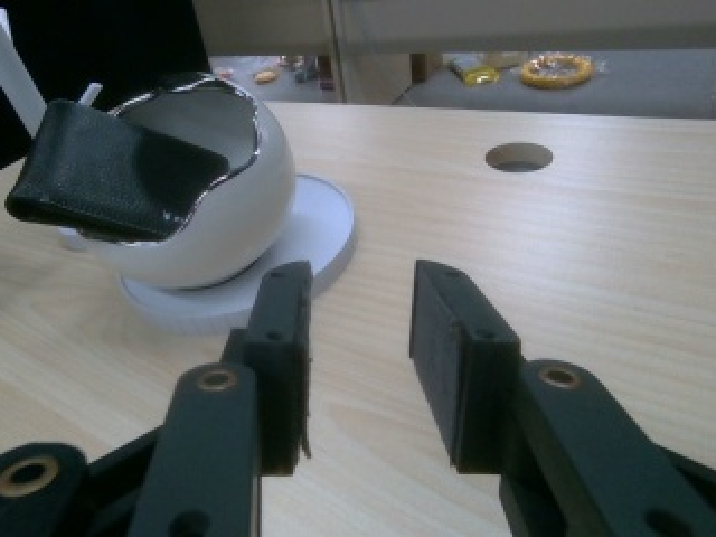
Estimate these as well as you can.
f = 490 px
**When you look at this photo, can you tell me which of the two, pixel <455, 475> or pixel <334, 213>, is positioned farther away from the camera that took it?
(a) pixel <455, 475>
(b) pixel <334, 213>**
(b) pixel <334, 213>

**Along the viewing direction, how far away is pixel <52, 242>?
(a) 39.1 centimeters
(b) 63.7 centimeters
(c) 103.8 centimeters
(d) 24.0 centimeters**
(a) 39.1 centimeters

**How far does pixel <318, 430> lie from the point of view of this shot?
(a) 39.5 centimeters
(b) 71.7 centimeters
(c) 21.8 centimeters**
(c) 21.8 centimeters

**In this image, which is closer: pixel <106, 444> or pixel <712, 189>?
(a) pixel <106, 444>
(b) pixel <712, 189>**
(a) pixel <106, 444>

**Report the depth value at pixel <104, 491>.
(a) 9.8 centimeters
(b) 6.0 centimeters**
(b) 6.0 centimeters

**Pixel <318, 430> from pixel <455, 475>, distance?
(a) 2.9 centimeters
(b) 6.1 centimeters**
(b) 6.1 centimeters

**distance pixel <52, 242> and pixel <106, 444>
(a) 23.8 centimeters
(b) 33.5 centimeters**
(a) 23.8 centimeters

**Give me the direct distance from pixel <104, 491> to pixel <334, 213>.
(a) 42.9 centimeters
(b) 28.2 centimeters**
(b) 28.2 centimeters

